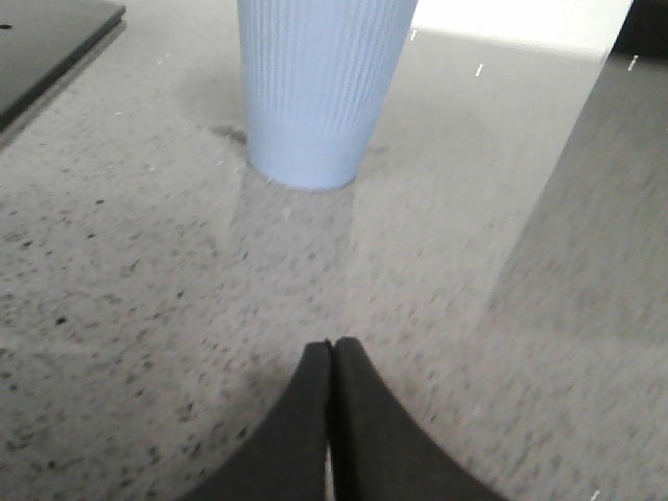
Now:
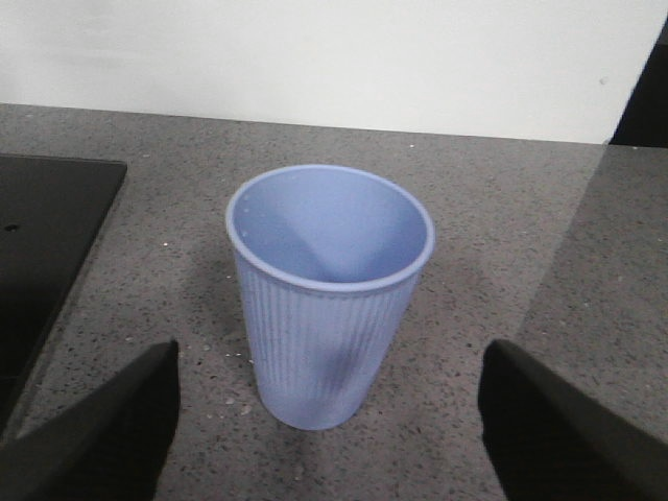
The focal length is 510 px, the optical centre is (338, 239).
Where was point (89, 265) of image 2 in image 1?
[80, 64]
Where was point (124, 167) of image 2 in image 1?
[122, 7]
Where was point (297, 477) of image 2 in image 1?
[285, 215]
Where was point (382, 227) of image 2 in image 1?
out of view
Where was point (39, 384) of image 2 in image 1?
[22, 127]
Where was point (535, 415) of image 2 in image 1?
on the gripper
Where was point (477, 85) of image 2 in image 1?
out of view
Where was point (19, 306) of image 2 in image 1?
[7, 73]
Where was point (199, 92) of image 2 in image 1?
out of view
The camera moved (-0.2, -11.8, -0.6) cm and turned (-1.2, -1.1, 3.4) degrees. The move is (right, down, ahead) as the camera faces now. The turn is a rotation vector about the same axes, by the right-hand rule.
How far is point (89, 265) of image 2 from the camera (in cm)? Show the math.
Match in image 1: (80, 64)
Lens distortion: small
With the camera's turn undone = (80, 64) rotated by (1.2, 1.1, -3.4) degrees = (80, 69)
Shift in y = 69 - 265 = -196 px
Pixels from centre = 69 - 239 = -170 px
Depth = (focal length * move down - pixels from centre * move ahead) / shift = (510 * (-11.8) - (-170) * (-0.6)) / (-196) = (-6018 - 102) / (-196) = -6120 / (-196) = 31.2 cm
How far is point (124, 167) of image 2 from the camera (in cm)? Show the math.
Match in image 1: (122, 7)
Lens distortion: small
With the camera's turn undone = (122, 7) rotated by (1.2, 1.1, -3.4) degrees = (118, 9)
Shift in y = 9 - 167 = -158 px
Pixels from centre = 9 - 239 = -230 px
Depth = (focal length * move down - pixels from centre * move ahead) / shift = (510 * (-11.8) - (-230) * (-0.6)) / (-158) = (-6018 - 138) / (-158) = -6156 / (-158) = 39.0 cm
